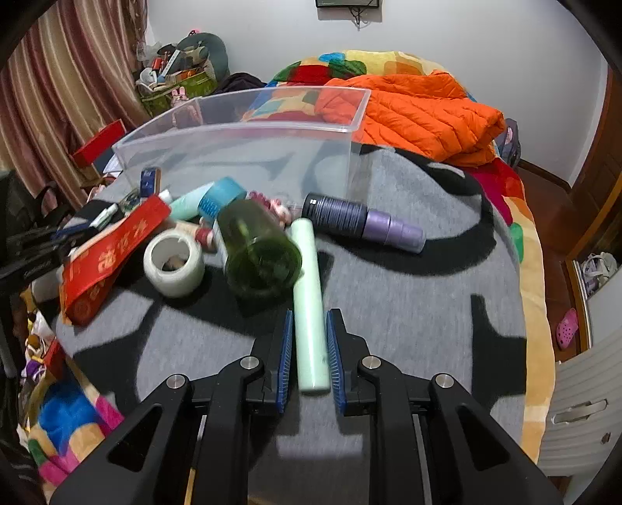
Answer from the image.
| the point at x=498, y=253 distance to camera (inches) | 6 |
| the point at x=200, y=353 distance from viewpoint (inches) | 5 |
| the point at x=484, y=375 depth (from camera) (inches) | 4 |
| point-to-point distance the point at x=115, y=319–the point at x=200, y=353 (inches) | 3 |
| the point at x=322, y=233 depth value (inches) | 7 |
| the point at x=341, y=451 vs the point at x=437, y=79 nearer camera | point at x=341, y=451 |
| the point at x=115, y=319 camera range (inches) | 5 |
